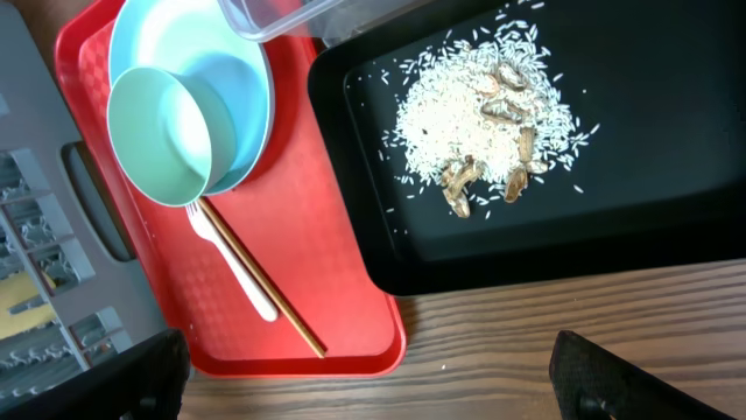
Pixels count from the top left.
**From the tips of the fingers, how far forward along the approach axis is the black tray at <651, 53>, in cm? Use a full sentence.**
The fingertips would draw even with the black tray at <651, 53> after a forward move of 16.9 cm.

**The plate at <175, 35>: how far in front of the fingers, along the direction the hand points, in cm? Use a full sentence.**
The approach depth from the fingertips to the plate at <175, 35> is about 29.6 cm.

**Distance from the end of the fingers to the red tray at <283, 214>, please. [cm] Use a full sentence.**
Measured from the fingertips, the red tray at <283, 214> is 27.4 cm away.

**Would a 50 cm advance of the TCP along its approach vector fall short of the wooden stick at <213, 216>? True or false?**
false

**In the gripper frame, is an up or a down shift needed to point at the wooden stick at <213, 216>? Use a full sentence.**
In the tool frame, the vertical direction toward the wooden stick at <213, 216> is down.

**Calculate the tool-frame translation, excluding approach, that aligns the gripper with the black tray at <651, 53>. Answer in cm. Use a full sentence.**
To center the black tray at <651, 53> on the tool axis, the gripper moves 16.6 cm right and 6.3 cm up.

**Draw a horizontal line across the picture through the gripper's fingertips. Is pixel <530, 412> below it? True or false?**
True.

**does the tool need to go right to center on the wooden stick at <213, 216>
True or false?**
false

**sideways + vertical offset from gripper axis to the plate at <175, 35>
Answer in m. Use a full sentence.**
The alignment correction needed for the plate at <175, 35> in the gripper's frame is 0.175 m left and 0.073 m up.

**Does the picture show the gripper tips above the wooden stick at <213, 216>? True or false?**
False.

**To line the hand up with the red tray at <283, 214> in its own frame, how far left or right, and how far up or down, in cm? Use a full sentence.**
In gripper coordinates, pointing the fingers straight at the red tray at <283, 214> calls for a shift of 8.2 cm left and 8.1 cm down.

